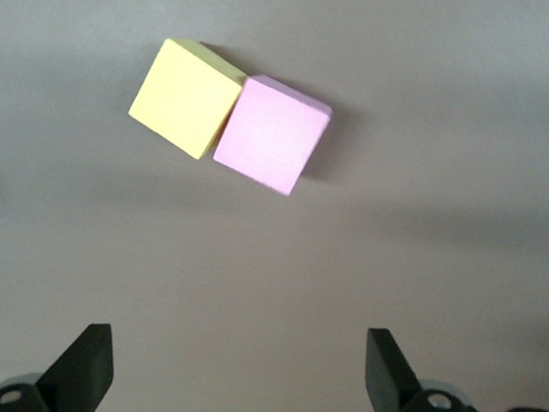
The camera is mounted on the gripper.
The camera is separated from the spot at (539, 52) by 30.1 cm.
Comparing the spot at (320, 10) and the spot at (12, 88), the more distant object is the spot at (12, 88).
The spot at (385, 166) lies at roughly 34.3 cm from the camera.
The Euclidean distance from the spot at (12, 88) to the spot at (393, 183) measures 33.8 cm.
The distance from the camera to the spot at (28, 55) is 35.8 cm.
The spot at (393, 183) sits 34.6 cm from the camera.
